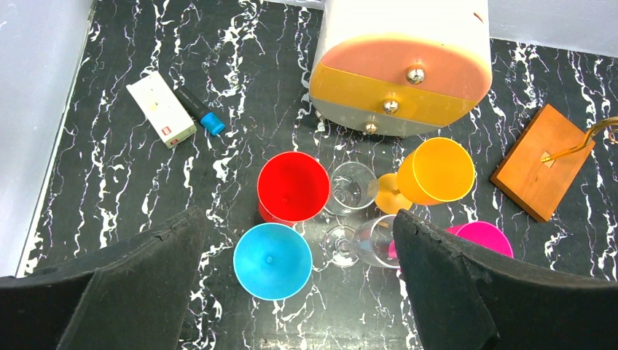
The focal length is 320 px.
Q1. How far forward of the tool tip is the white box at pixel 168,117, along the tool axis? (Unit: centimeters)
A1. The white box: 30.8 cm.

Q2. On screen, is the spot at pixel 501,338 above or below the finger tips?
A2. In the image, the spot at pixel 501,338 is below the finger tips.

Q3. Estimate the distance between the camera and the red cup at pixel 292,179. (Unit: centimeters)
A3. Close to 42.3 cm.

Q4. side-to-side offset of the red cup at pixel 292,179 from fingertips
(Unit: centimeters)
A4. Probably 1.2 cm to the left.

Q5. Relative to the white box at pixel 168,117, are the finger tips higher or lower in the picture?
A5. In the picture, the finger tips appear lower than the white box at pixel 168,117.

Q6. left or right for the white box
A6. Left, no doubt.

